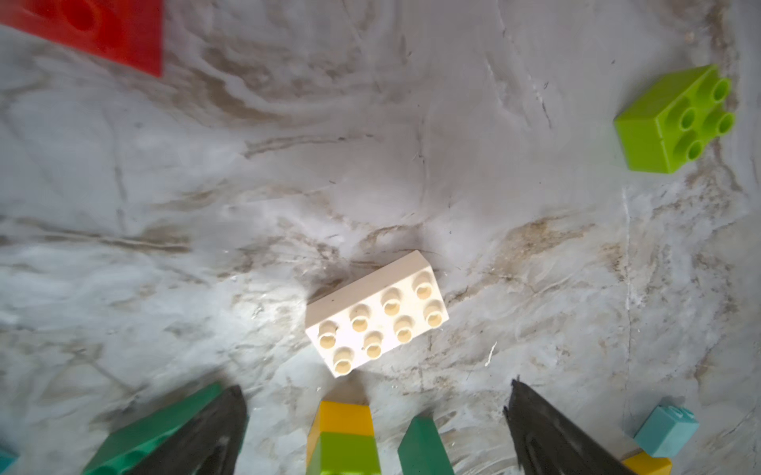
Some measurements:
Prompt: Determine which is closer to the fingertips between the long white lego brick seen at (371, 317) and the narrow dark green brick seen at (424, 459). Use a full sentence.
Response: For the long white lego brick seen at (371, 317) versus the narrow dark green brick seen at (424, 459), the item nearer the tool tip is the long white lego brick.

